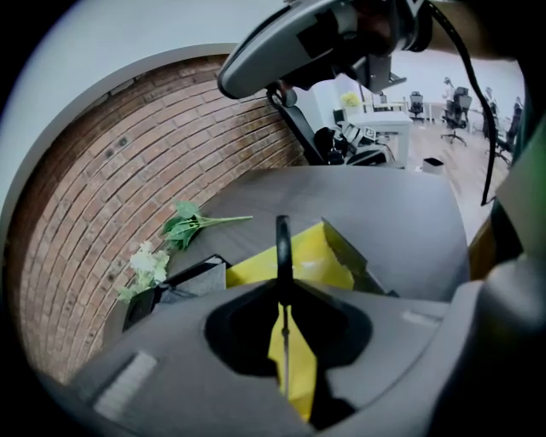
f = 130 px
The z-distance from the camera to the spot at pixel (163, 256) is 30.9 cm.
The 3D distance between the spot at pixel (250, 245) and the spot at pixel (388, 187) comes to 32.0 cm.
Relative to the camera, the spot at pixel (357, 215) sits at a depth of 21.0 cm.
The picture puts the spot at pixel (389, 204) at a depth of 19.5 cm.
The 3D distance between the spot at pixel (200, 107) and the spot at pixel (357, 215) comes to 75.9 cm.
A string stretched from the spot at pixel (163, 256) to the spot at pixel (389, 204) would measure 58.7 cm.
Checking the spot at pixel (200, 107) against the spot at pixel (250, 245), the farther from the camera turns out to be the spot at pixel (200, 107).
